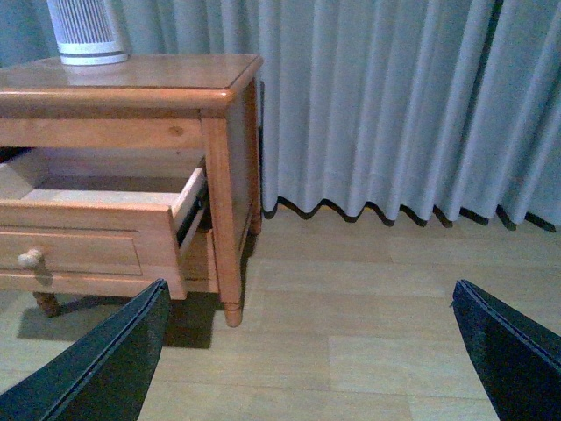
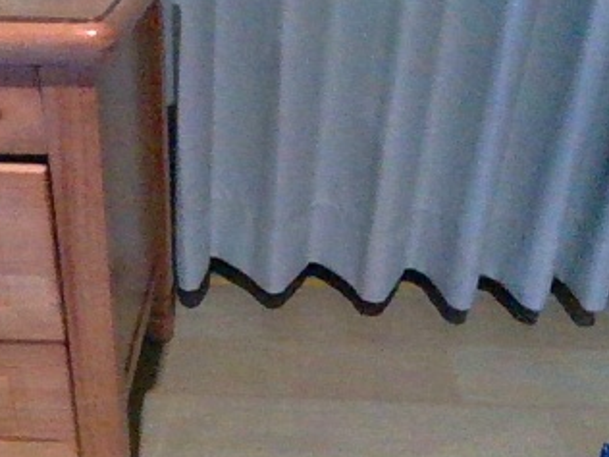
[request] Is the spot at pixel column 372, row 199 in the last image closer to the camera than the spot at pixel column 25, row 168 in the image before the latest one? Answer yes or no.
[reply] No
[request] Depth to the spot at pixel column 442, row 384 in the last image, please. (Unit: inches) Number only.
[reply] 39.9
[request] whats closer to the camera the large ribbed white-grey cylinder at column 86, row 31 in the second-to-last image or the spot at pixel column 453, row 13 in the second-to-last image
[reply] large ribbed white-grey cylinder at column 86, row 31 in the second-to-last image
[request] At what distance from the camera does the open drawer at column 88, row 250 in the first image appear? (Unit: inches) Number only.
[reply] 16.7
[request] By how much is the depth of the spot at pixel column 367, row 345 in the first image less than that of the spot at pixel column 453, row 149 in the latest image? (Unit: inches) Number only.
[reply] 12.7
